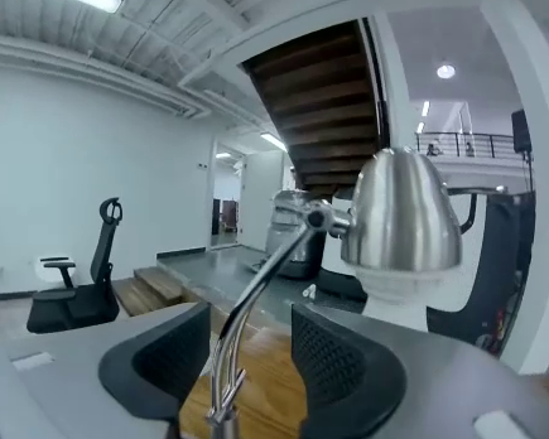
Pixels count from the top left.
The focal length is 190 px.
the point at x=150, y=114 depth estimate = 204.8cm.
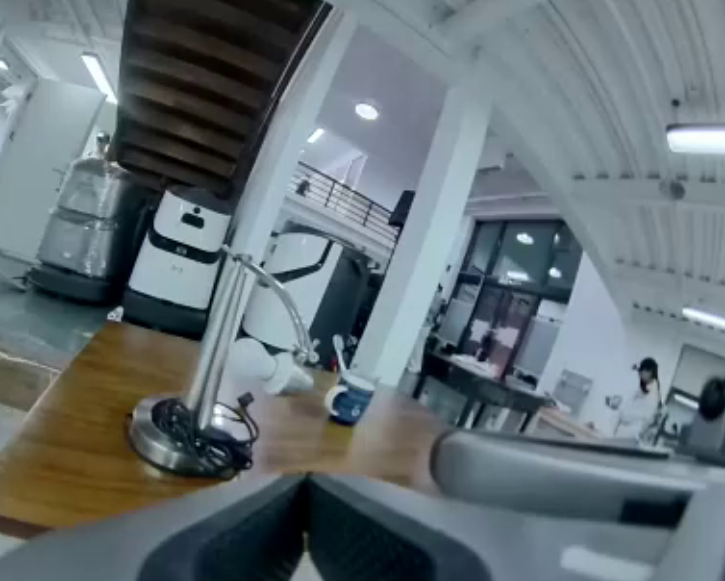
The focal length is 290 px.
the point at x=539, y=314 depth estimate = 576.3cm.
